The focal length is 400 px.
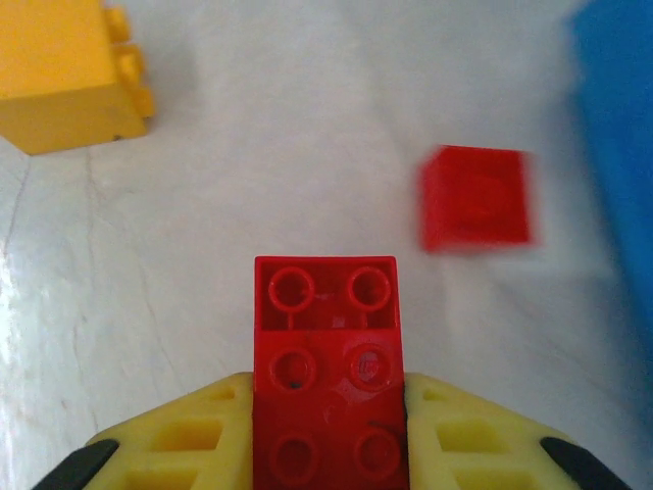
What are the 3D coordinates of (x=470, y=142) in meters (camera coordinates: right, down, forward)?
(0.058, -0.041, 0.157)

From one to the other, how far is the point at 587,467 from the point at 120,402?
0.120 metres

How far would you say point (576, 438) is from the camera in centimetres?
14.1

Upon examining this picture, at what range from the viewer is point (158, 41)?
144 mm

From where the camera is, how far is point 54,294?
0.407ft

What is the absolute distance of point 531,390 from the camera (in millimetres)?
142

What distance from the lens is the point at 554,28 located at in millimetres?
174

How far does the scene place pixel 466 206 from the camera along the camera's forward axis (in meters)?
0.127

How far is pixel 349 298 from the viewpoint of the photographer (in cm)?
7.9

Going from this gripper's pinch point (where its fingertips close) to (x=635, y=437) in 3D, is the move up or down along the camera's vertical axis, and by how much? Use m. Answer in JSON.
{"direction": "down", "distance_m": 0.034}

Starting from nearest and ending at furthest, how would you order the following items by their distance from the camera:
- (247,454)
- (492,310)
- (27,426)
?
(247,454) → (27,426) → (492,310)

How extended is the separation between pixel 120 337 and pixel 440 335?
4.16 inches

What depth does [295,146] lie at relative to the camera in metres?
0.145

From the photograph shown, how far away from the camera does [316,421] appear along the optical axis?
7.1 cm

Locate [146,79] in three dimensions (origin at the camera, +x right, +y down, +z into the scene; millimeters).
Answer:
(-62, -59, 141)

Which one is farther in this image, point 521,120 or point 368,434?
point 521,120

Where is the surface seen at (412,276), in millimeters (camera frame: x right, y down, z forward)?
(32, 11, 143)

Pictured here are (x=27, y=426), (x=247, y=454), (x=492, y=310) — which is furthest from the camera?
(x=492, y=310)

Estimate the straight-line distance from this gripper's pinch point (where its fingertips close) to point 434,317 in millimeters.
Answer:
62

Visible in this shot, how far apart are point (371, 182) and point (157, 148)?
0.250 ft

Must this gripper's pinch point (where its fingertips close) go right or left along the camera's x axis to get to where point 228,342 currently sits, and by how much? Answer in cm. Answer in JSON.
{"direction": "left", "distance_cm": 3.2}

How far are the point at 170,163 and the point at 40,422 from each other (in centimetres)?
8.8

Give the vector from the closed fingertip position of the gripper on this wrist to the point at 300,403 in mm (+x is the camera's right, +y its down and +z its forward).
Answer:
(-5, -5, -18)

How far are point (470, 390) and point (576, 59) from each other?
0.404 ft

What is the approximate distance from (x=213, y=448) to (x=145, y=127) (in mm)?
111

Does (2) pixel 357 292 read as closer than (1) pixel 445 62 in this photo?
Yes

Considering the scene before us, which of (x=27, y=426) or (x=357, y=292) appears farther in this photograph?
(x=27, y=426)
